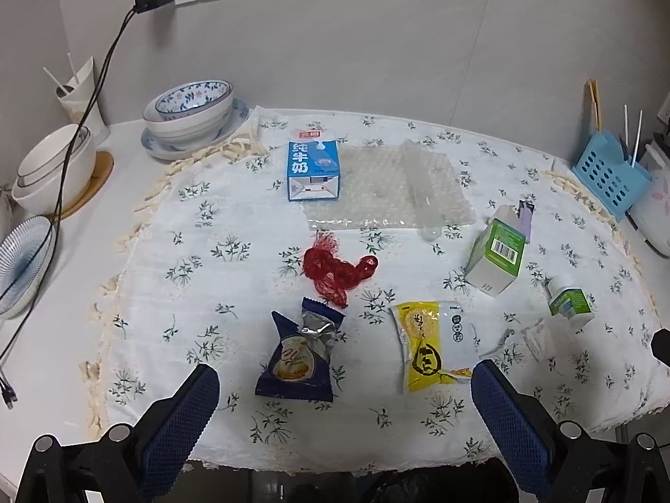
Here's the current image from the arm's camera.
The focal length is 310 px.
Input: If you cropped inward from the left edge of this photo, which would be cut off first, the yellow wrapper at column 429, row 345 or the dark blue snack wrapper at column 302, row 355?
Output: The dark blue snack wrapper
Input: If a zoomed-in crop is centered on the yellow wrapper at column 429, row 345 and I want it on the dark blue snack wrapper at column 302, row 355 instead, which way do I slide the crop, left or right?
Output: Left
